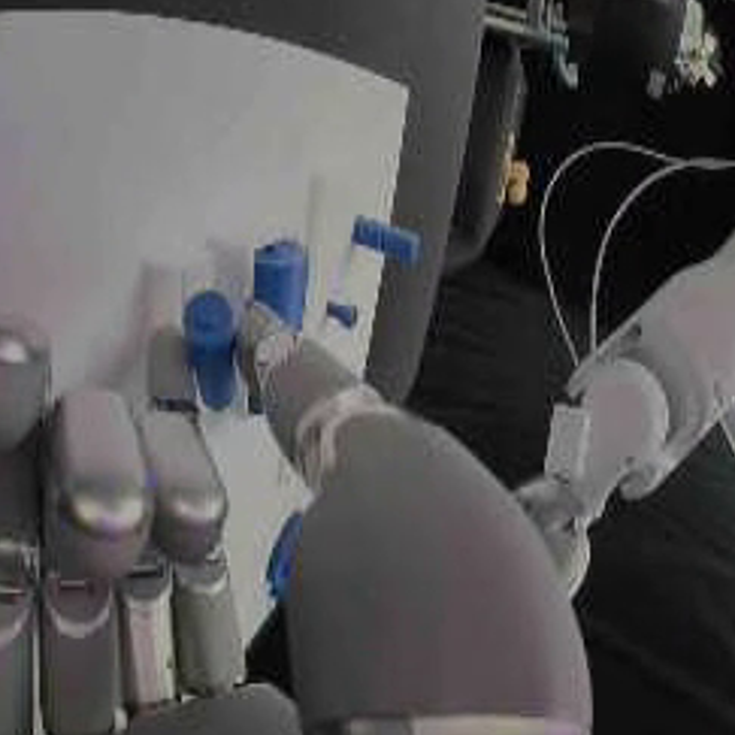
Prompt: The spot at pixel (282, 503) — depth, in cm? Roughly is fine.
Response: 30 cm.

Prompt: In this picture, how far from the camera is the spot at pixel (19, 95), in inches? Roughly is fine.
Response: 3 in.

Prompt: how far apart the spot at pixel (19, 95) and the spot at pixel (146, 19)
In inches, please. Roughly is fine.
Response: 2 in.

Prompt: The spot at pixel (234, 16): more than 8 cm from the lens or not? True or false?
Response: True.

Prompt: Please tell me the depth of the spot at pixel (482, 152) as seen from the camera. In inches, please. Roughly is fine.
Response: 53 in.

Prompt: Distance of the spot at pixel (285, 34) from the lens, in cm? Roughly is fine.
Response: 16 cm.

